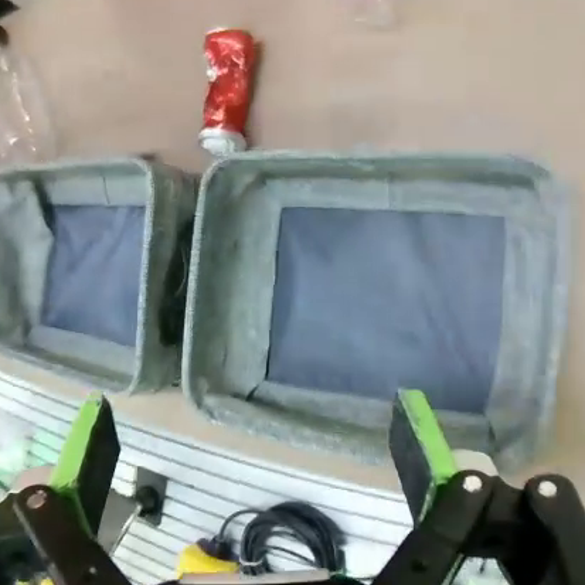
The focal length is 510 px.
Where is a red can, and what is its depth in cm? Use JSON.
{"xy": [228, 46], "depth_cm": 47.9}
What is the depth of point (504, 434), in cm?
34.8
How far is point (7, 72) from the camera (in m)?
0.74
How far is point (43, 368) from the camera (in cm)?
51.4
